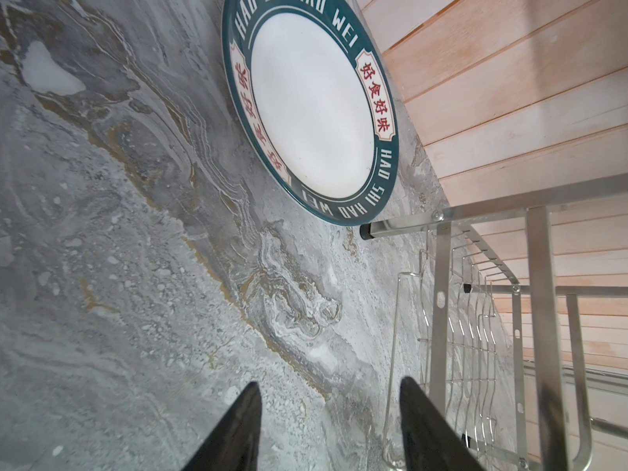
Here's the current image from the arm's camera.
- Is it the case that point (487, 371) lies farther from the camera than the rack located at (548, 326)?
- yes
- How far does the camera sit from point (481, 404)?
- 458 millimeters
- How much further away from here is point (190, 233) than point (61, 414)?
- 41 millimeters
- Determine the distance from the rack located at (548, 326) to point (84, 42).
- 278 millimeters
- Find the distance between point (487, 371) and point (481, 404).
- 59 millimeters
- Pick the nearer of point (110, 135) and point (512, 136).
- point (110, 135)
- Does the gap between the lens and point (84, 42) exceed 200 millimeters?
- no
